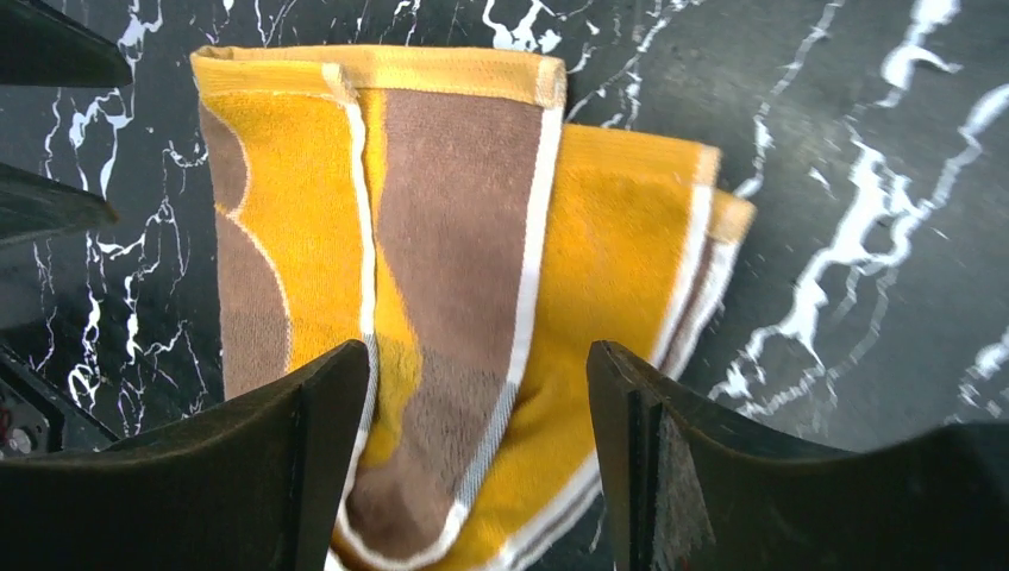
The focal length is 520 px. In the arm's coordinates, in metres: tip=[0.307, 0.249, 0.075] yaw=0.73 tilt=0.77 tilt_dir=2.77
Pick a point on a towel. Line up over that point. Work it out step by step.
Towel: at (492, 270)
Where the gripper would land: (522, 318)
Offset right in the picture ~ -0.012 m
Offset up in the picture ~ 0.016 m
Picture right, in the arm's axes = (cos(yaw), sin(yaw)) = (cos(0.73), sin(0.73)) = (0.745, 0.667)
Picture up, in the arm's axes = (-sin(yaw), cos(yaw)) = (-0.667, 0.745)
Move = offset right * picture right + offset up * picture up = -0.012 * (0.745, 0.667) + 0.016 * (-0.667, 0.745) = (-0.020, 0.004) m
New position = tip + move = (0.307, 0.249) + (-0.020, 0.004) = (0.287, 0.253) m
Length of the move = sqrt((-0.020)**2 + 0.004**2) = 0.02040 m
Lined up before moving (within 0.02 m)? 0.02040 >= 0.02, so no
